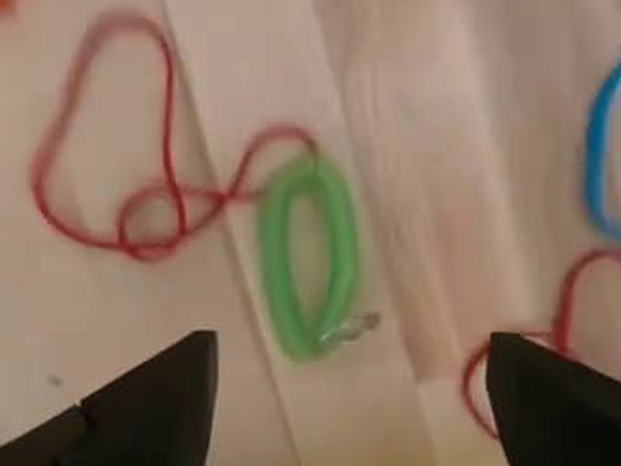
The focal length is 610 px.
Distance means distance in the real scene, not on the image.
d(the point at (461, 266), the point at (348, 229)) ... 0.038 m
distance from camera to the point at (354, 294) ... 0.192 m
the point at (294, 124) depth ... 0.187 m
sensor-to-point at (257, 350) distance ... 0.192 m
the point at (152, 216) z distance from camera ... 0.187 m
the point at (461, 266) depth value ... 0.193 m
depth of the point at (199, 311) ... 0.190 m
